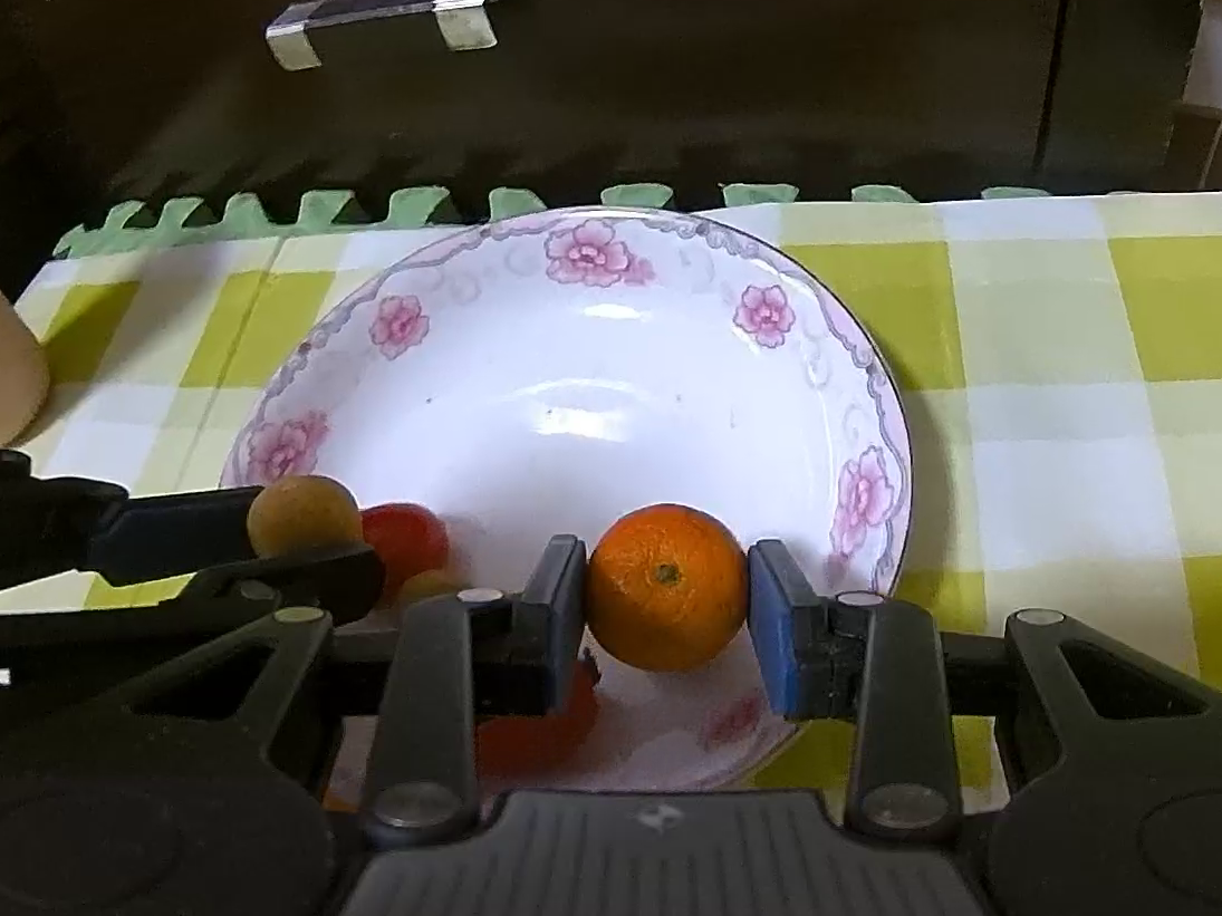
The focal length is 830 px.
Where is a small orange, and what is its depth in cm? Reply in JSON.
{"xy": [670, 586], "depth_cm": 13.6}
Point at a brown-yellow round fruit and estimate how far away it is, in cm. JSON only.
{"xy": [304, 513], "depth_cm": 17.6}
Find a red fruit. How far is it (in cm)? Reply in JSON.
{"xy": [406, 534], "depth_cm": 20.2}
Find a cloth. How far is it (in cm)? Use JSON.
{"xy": [1153, 372], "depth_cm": 22.1}
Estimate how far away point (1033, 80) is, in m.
0.24
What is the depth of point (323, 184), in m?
0.34
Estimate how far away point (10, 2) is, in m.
0.28
